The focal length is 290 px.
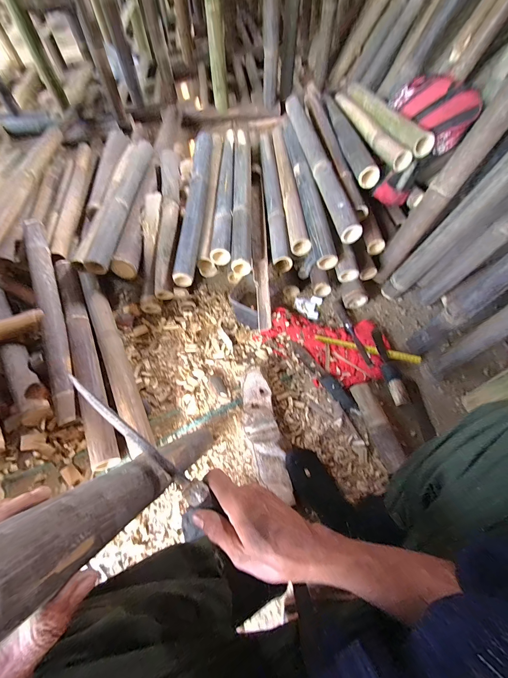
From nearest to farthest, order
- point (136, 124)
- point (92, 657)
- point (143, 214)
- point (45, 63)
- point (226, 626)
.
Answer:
point (92, 657) < point (226, 626) < point (143, 214) < point (45, 63) < point (136, 124)

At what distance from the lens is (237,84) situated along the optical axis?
1.51 metres

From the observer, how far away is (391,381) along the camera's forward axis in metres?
0.75

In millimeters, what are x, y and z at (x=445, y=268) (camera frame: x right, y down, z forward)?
(550, -204, 828)

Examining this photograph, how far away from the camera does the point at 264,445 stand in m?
0.66

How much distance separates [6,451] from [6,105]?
1.61 meters

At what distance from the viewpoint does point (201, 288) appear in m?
0.95

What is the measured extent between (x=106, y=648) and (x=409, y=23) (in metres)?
1.90

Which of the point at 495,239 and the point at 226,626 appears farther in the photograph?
the point at 495,239

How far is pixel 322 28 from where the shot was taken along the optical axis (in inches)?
49.67

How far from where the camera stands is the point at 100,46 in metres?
1.19

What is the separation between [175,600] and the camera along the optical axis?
37.3 centimetres

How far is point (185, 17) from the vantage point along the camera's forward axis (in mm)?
1571

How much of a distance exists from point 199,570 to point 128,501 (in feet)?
0.96

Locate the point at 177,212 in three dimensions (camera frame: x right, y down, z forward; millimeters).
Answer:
(-244, -403, 920)

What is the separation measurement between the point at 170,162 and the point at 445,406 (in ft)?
3.95

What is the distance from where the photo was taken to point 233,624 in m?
0.43

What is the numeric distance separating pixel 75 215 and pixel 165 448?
98.1cm

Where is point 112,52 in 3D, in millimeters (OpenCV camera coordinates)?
(-666, -1344, 1350)

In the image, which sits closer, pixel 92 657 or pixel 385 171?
pixel 92 657

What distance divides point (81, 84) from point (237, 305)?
161.0 cm

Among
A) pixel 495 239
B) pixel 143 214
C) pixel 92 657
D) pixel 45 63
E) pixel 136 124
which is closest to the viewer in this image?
pixel 92 657

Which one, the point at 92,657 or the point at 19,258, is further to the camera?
the point at 19,258
